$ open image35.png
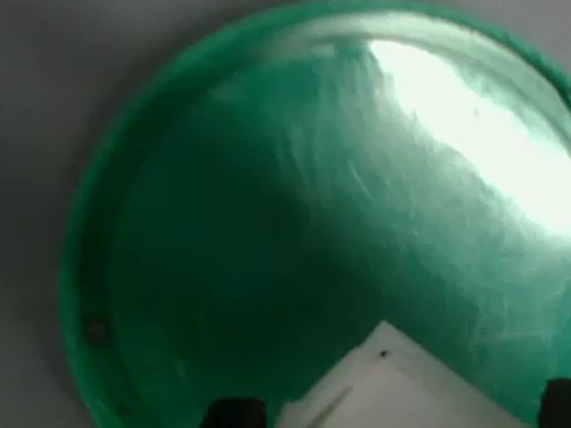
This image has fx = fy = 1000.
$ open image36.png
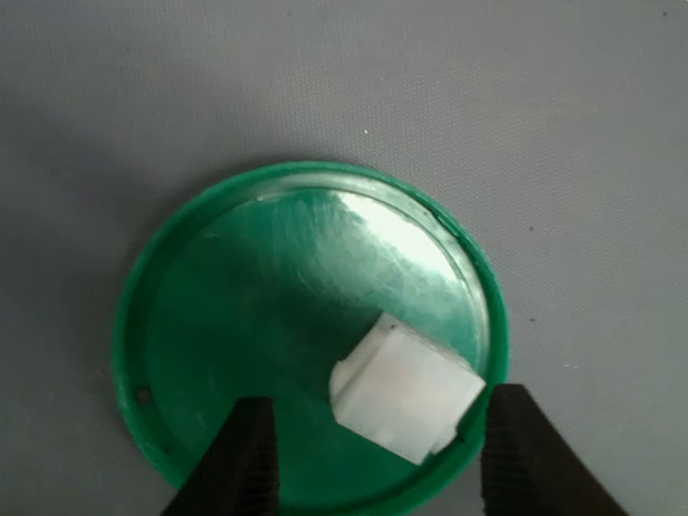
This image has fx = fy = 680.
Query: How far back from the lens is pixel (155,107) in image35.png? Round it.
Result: 15 cm
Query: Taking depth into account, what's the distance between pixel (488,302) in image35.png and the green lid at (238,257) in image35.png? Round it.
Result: 4 cm
